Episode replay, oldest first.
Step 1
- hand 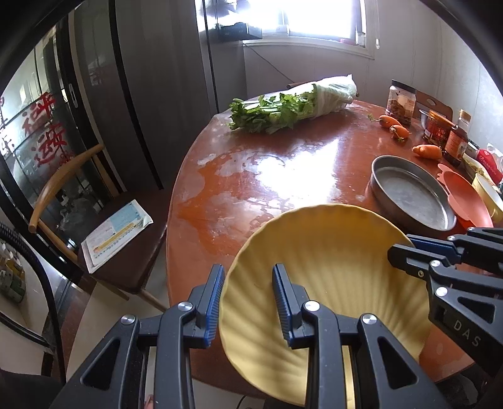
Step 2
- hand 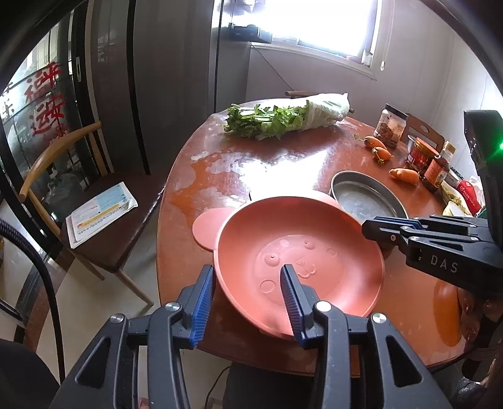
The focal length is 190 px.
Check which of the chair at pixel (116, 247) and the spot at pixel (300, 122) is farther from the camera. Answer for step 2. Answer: chair at pixel (116, 247)
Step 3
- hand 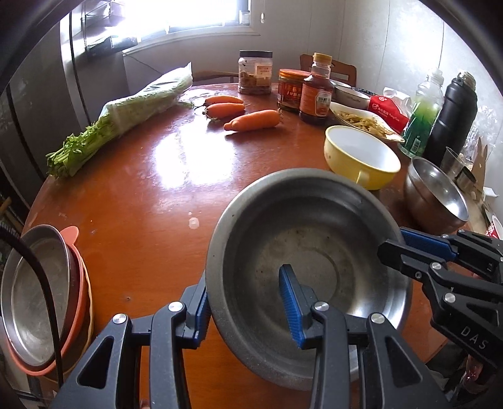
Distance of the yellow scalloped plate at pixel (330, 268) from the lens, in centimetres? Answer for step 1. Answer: 13.0
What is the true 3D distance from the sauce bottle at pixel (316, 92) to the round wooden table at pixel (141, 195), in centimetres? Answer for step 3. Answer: 34.0
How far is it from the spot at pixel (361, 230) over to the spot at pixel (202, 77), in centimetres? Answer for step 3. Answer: 132.6
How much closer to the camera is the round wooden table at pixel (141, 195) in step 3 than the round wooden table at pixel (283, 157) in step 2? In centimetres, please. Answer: 10.6
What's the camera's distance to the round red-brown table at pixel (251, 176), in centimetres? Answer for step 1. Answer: 22.4
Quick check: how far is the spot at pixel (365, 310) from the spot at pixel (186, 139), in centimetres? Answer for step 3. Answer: 33.1
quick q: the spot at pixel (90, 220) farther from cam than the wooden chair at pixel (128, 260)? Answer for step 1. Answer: yes
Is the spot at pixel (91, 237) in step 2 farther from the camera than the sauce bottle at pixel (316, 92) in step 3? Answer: yes
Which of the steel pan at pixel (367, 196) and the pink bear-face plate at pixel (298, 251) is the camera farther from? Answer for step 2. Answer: steel pan
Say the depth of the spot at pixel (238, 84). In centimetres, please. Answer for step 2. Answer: 101.2
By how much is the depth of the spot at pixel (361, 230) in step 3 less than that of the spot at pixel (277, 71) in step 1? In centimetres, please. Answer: 90.3
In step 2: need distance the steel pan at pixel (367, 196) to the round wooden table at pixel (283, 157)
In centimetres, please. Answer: 15.3
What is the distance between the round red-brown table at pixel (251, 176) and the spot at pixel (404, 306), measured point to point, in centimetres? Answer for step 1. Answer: 20.4
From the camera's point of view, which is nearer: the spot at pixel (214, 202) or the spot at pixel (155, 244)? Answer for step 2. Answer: spot at pixel (214, 202)
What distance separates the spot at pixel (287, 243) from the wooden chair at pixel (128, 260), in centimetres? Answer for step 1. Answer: 57.4
